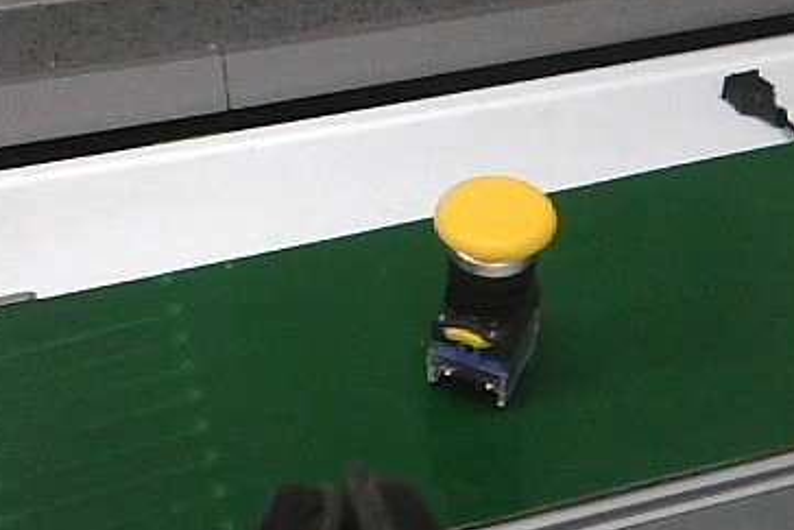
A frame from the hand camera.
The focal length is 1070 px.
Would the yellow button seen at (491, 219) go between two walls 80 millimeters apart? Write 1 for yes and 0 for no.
1
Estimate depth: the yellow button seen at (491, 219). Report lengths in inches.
12.5 inches
